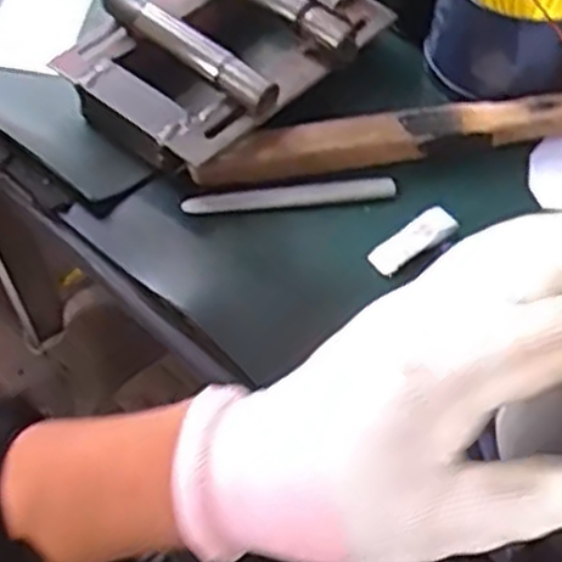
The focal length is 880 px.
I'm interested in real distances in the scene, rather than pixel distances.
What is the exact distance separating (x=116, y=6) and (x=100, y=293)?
729 millimetres

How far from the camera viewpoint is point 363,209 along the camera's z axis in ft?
1.832

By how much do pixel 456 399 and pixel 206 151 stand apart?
0.340 metres

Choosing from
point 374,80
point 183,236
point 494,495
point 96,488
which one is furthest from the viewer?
point 374,80

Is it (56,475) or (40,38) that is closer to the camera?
(56,475)

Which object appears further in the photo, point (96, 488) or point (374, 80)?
point (374, 80)

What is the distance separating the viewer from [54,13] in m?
0.683

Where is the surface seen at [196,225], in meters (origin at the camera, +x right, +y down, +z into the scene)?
(-0.053, -0.034, 0.562)

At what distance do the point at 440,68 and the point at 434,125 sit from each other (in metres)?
0.077

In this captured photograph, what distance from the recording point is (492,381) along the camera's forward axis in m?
0.246

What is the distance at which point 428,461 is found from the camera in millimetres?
256

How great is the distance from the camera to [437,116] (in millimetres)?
582

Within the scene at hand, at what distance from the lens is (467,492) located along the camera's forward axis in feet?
0.837

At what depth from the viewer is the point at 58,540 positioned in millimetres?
302

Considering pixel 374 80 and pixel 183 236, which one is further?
pixel 374 80

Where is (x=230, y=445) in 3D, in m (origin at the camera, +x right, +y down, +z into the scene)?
(-0.017, 0.054, 0.289)

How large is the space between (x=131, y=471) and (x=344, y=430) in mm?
81

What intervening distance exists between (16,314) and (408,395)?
120.0 centimetres

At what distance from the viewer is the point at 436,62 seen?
0.650 meters

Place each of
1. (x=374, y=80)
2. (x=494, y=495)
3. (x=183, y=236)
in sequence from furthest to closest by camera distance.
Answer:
(x=374, y=80) > (x=183, y=236) > (x=494, y=495)

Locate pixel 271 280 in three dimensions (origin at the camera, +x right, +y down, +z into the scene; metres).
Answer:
(-0.005, 0.000, 0.556)

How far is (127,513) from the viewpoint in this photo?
294mm

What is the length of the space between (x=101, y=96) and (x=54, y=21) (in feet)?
0.431
